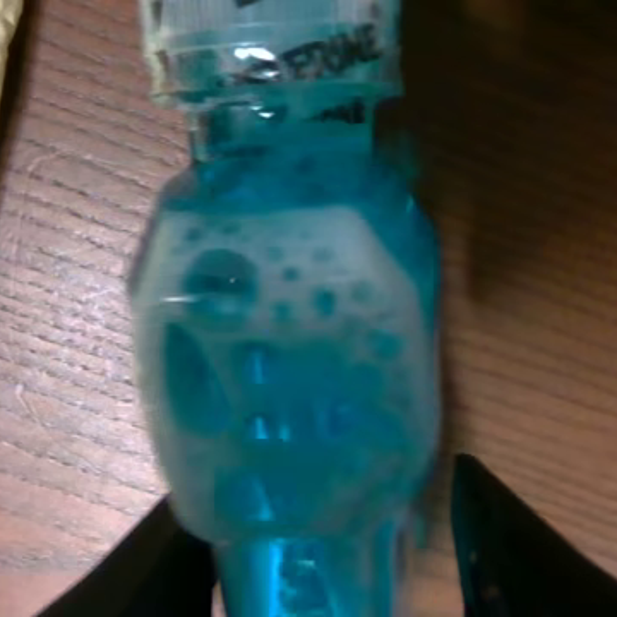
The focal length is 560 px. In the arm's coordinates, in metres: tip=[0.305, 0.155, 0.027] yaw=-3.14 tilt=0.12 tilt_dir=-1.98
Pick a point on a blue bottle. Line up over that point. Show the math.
Blue bottle: at (283, 280)
Going straight down, the gripper lands at: (311, 403)
Offset right in the picture ≈ -0.005 m
Offset up in the picture ≈ 0.047 m
Picture right, in the arm's axes = (cos(yaw), sin(yaw)) = (cos(-3.14), sin(-3.14)) = (-1.000, -0.002)
Picture up, in the arm's axes = (-sin(yaw), cos(yaw)) = (0.002, -1.000)
Move = offset right × picture right + offset up × picture up = -0.005 × (-1.000, -0.002) + 0.047 × (0.002, -1.000) = (0.005, -0.047) m
Target = tip + move = (0.305, 0.155) + (0.005, -0.047) = (0.310, 0.108) m
Length of the move = √(0.005² + (-0.047)²) = 0.047 m
Already lined up (within 0.02 m)? 0.047 ≥ 0.02, so no
